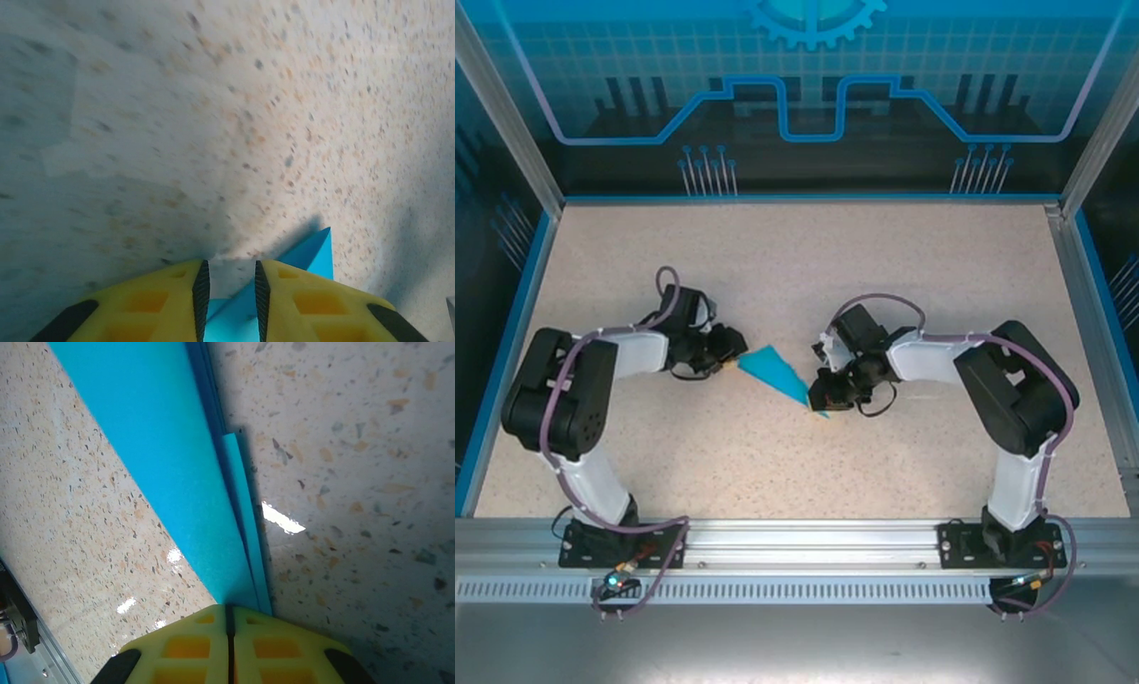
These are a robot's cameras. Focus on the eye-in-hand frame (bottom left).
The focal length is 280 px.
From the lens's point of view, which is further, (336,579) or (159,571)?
(159,571)

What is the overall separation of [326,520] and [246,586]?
0.032m

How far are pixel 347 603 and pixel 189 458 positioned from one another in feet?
0.183

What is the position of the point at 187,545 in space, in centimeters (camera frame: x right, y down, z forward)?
(-1.4, 1.0, 9.2)

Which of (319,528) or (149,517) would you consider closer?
(319,528)

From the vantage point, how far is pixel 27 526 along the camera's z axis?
22.3cm

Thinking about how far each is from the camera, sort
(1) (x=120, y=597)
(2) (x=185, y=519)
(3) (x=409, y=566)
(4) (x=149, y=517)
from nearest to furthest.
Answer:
(3) (x=409, y=566), (2) (x=185, y=519), (4) (x=149, y=517), (1) (x=120, y=597)

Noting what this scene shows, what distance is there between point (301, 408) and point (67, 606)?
0.744ft

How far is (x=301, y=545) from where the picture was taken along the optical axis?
0.229 feet

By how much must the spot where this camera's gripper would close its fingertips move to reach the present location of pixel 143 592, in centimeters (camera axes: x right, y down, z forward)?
(-4.1, 0.1, 3.6)

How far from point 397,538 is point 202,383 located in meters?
0.058

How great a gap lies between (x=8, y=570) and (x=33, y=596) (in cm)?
8.1

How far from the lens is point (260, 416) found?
6.8 centimetres

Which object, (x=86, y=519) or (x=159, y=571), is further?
(x=86, y=519)

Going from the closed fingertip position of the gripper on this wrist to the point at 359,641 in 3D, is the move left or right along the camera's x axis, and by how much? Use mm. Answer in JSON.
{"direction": "right", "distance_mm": 30}

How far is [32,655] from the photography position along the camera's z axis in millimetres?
363

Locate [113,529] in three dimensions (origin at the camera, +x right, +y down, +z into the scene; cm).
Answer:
(-5.4, 0.7, 13.1)

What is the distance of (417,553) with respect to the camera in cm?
5.4

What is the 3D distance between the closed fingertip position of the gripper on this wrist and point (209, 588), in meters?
0.013

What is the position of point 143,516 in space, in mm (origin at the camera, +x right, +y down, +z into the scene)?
(-34, 0, 112)

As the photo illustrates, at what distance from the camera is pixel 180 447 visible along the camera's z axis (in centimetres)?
7.8

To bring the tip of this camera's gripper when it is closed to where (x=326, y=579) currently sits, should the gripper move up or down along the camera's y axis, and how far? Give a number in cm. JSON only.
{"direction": "up", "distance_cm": 1.9}

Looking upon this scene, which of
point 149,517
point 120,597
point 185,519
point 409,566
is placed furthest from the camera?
point 120,597

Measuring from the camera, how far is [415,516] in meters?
0.053

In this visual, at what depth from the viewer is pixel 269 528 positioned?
0.245 ft

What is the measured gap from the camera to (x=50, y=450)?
15.4 centimetres
